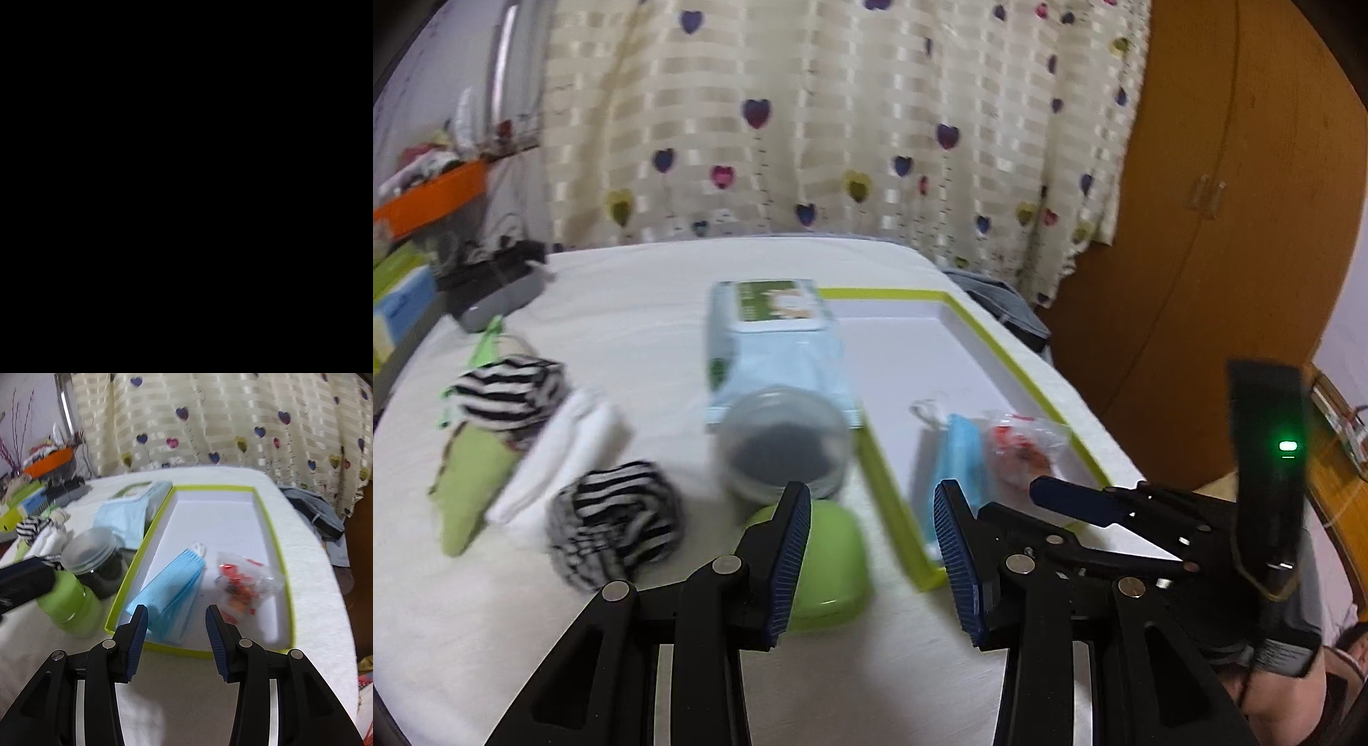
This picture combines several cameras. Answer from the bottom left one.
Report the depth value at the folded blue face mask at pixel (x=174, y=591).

approximately 0.150 m

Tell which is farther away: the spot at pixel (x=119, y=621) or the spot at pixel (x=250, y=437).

the spot at pixel (x=250, y=437)

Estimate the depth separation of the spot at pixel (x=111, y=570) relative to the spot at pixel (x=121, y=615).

approximately 0.024 m

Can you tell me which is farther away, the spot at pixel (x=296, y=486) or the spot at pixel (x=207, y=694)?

the spot at pixel (x=296, y=486)

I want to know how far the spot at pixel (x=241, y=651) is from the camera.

approximately 0.071 m

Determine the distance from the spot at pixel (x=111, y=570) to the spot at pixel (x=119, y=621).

approximately 0.057 m

